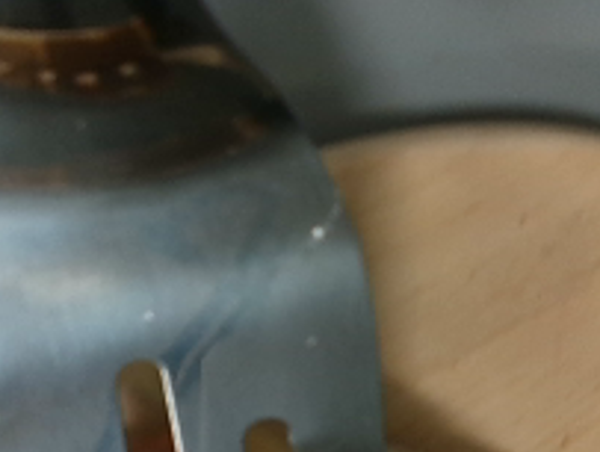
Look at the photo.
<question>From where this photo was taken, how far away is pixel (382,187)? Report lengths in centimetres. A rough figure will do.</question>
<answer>11 cm.</answer>
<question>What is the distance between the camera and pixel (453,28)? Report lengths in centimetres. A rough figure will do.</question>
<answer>13 cm.</answer>
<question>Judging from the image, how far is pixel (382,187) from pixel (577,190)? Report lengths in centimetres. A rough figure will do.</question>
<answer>3 cm.</answer>
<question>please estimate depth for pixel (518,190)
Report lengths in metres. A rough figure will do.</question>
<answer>0.12 m.</answer>
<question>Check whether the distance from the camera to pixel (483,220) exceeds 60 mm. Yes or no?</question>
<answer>Yes.</answer>
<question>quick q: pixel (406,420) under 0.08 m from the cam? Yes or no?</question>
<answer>No.</answer>
